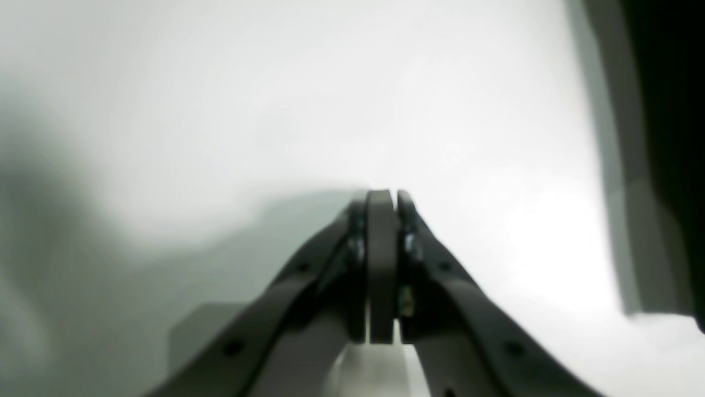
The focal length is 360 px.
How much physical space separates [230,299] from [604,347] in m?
0.140

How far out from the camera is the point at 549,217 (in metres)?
0.124

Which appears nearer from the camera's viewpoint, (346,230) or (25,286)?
(346,230)

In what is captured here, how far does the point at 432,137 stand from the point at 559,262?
2.53 inches

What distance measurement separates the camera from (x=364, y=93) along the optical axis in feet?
0.427

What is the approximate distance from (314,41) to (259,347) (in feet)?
0.356

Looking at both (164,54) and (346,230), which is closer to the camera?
(346,230)

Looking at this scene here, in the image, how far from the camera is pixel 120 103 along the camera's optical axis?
5.55 inches

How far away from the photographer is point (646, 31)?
0.392 feet

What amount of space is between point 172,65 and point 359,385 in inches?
5.39

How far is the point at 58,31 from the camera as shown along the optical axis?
14.2cm

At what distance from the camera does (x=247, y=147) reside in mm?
135

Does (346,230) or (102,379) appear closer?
(346,230)

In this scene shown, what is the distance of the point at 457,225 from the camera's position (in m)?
0.126

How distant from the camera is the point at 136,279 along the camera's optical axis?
0.461 feet

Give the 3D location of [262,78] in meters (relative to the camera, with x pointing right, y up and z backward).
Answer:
(-0.032, 0.043, -0.135)

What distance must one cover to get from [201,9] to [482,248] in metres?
0.135

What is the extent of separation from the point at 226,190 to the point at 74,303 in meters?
0.076

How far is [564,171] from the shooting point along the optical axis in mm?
123

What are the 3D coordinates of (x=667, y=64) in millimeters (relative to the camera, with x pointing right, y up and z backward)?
(111, 47, -119)

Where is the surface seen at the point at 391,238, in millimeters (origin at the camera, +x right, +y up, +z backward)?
(11, -11, -98)
